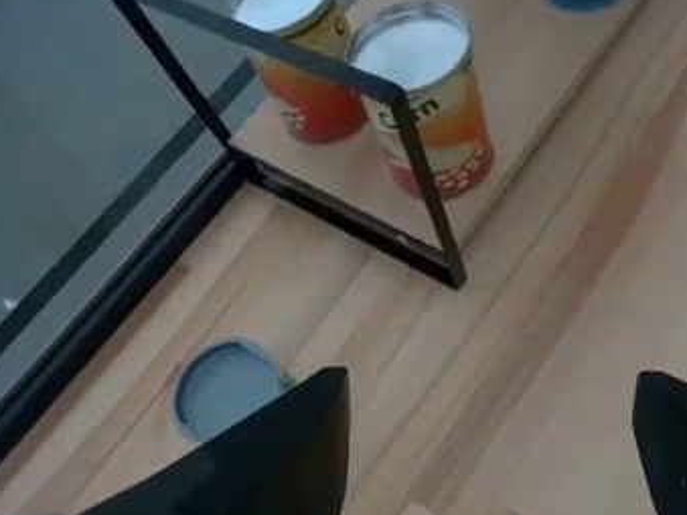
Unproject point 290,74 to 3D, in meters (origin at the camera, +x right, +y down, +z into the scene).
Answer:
(-0.030, -0.112, 0.417)

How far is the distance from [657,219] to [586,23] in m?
0.154

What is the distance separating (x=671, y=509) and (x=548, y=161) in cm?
40.1

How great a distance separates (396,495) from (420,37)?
25.8cm

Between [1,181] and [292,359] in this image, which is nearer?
[292,359]

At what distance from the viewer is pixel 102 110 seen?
206.8 centimetres

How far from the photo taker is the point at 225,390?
387mm

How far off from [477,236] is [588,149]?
10.5cm

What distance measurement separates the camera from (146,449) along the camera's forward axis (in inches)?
17.50

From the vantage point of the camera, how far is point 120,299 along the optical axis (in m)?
0.500

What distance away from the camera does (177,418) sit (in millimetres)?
379

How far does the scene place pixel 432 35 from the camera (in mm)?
353

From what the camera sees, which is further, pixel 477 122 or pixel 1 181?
pixel 1 181

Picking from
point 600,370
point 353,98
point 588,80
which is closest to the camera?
point 600,370

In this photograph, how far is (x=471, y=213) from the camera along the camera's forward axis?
0.405m

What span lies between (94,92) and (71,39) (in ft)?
0.982

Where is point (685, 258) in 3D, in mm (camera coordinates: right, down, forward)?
(218, 0, 390)

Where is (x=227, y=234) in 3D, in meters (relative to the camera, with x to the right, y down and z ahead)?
(-0.084, -0.017, 0.517)

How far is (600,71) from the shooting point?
486mm

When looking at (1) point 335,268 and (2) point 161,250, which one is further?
(2) point 161,250

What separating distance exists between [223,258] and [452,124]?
0.219 meters

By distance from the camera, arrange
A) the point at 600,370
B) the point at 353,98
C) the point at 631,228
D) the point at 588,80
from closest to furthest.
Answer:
the point at 600,370
the point at 631,228
the point at 353,98
the point at 588,80

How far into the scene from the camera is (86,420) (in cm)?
47.0
